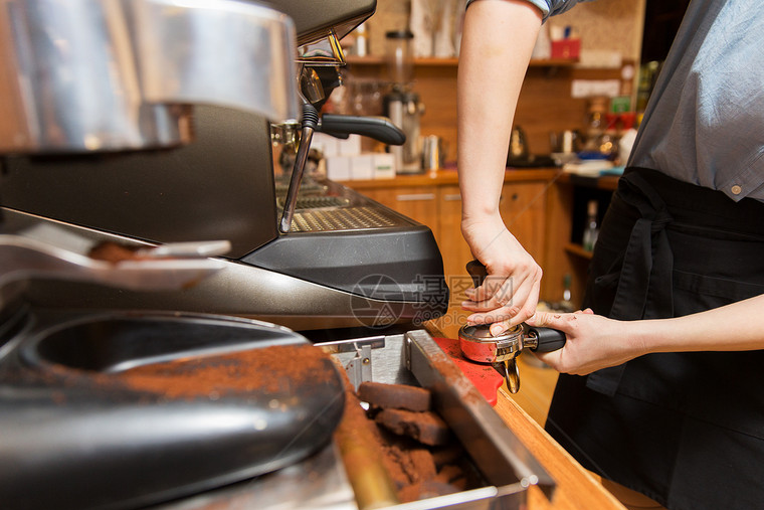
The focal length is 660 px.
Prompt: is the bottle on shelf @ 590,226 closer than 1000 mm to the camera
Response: no

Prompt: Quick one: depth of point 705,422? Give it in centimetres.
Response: 105.9 cm

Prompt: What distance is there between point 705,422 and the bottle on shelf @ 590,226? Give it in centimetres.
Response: 133.5 cm

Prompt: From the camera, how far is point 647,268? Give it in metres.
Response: 1.056 m

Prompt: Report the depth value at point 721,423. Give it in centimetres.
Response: 104.4 cm

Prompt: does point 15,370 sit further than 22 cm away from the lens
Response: yes

